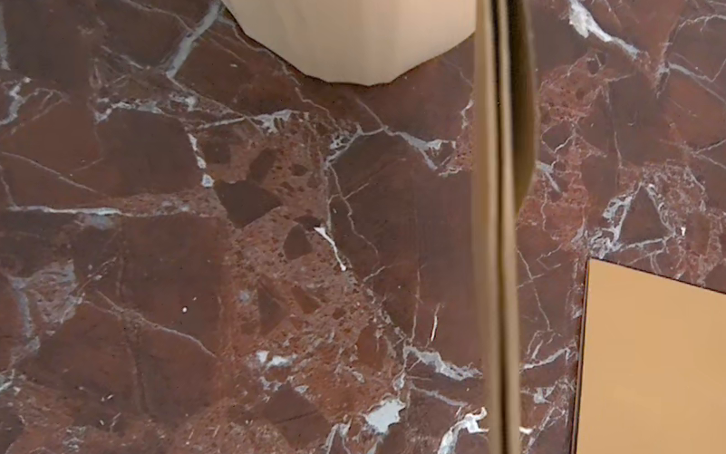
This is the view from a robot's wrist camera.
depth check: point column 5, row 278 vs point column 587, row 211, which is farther point column 587, row 211
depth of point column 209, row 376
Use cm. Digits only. 32.7
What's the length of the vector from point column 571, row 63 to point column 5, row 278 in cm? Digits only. 34.3
